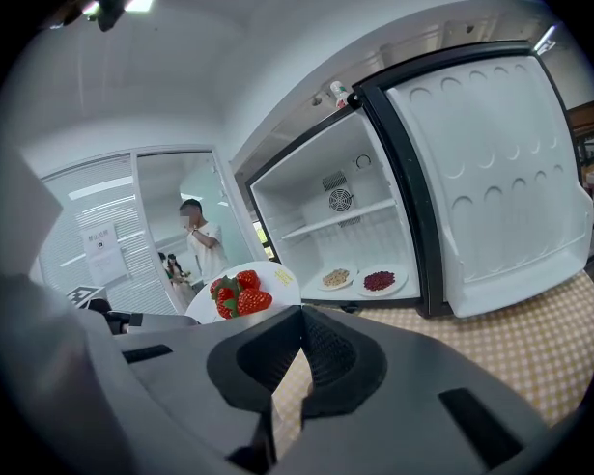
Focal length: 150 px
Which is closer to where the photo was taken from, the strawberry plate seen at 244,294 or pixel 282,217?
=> That would be the strawberry plate seen at 244,294.
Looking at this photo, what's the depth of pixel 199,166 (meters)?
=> It's about 1.48 m away.
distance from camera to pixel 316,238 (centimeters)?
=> Roughly 62 cm from the viewpoint.
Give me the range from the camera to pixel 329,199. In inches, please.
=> 20 in.
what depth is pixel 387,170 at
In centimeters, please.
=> Looks like 23 cm.
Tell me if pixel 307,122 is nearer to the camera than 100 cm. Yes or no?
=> no
